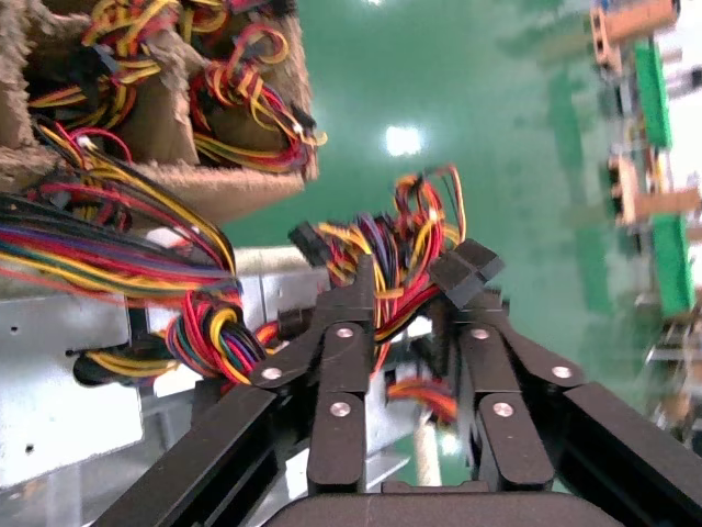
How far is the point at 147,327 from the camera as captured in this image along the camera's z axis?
0.27m

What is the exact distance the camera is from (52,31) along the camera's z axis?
28.3 cm

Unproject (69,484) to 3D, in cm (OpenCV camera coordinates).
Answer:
(-20.5, 16.1, 35.3)

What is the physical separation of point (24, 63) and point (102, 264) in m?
0.14

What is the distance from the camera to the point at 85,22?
0.950ft

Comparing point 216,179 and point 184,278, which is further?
point 216,179

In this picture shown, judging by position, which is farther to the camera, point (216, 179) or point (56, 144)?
point (216, 179)

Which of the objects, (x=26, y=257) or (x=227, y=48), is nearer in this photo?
(x=26, y=257)

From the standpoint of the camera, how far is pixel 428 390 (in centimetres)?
40.0

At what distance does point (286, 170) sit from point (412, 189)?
0.12 metres

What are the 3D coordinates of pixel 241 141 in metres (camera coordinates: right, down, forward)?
(-0.091, -0.102, 0.406)

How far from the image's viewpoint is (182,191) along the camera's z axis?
32.3 cm

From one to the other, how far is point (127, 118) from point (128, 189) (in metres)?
0.13

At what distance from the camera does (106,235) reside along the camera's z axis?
217 mm

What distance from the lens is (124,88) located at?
32.1cm

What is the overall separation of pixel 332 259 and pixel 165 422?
8.20 inches

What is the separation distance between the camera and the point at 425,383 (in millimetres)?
405
